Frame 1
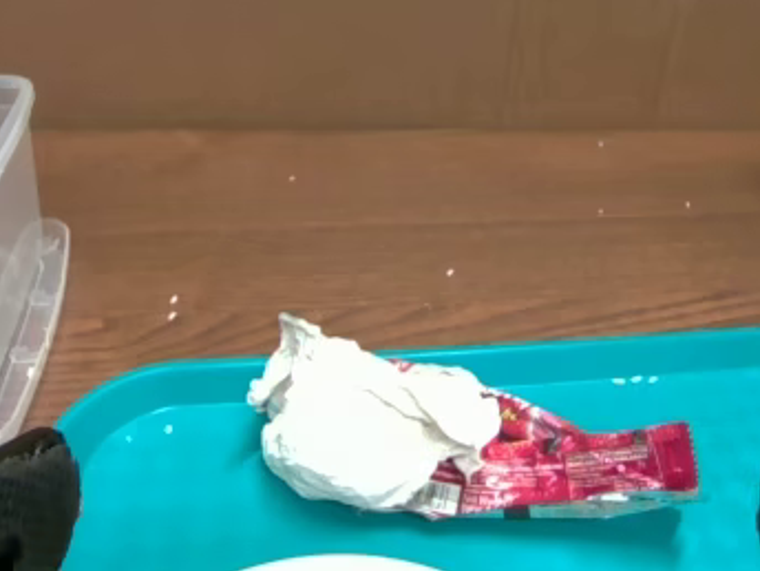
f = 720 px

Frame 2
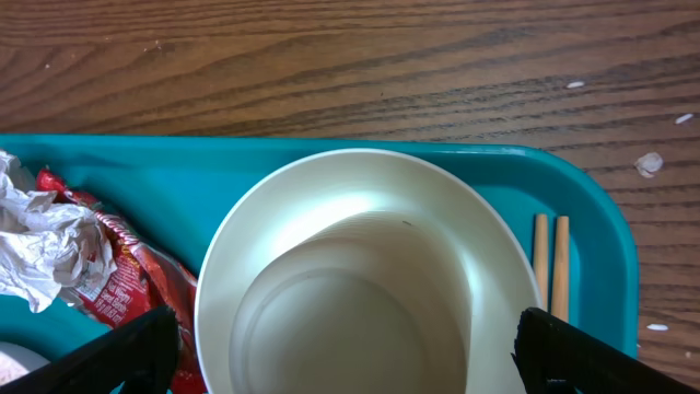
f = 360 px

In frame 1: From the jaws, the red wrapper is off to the right as seen in the photo.
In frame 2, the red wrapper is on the left.
